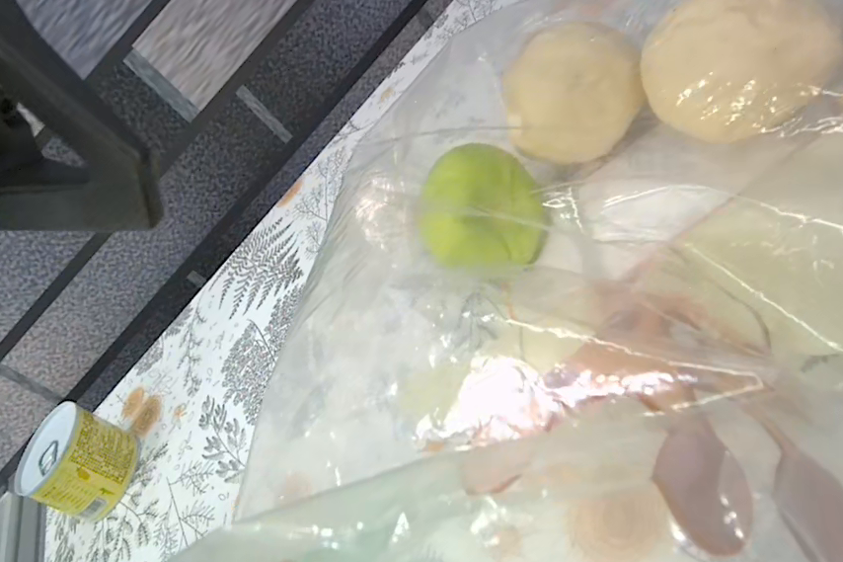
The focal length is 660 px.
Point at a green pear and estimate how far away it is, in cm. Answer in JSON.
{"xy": [483, 214], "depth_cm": 35.0}
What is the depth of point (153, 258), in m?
0.681
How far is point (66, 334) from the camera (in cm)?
67.5
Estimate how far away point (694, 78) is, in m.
0.307
